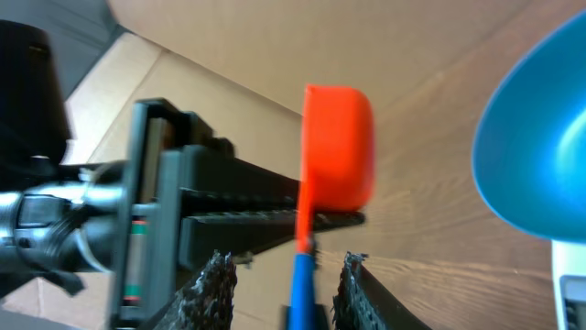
Prompt: How far should the end effector advance along its axis to be level with the orange scoop? Report lengths in cm.
Response: 3.8

Prompt: Measure the sideways offset of the blue bowl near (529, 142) from the jaws. Report lengths in cm.
Response: right 20.9

Prompt: Vertical offset of the orange scoop w.r.t. gripper axis, gripper frame. Report lengths in cm.
Response: up 3.2

Prompt: How much approach distance remains between the fingertips and the blue bowl? Report lengths in cm.
Response: 17.3

